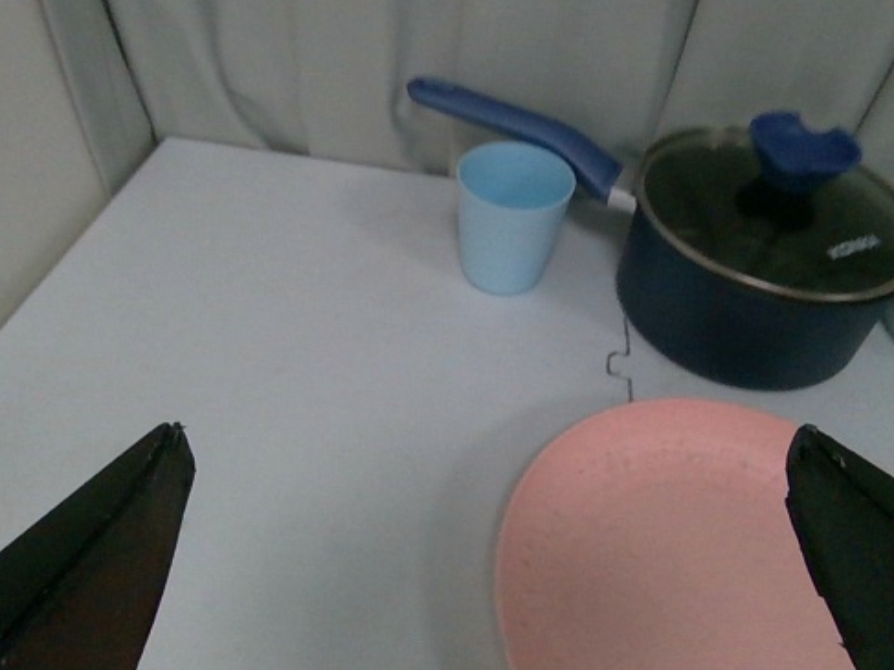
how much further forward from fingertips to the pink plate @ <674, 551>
17.3cm.
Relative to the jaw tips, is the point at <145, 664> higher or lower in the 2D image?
Lower.
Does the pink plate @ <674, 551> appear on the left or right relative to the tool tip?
Right.
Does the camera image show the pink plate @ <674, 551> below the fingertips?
Yes.
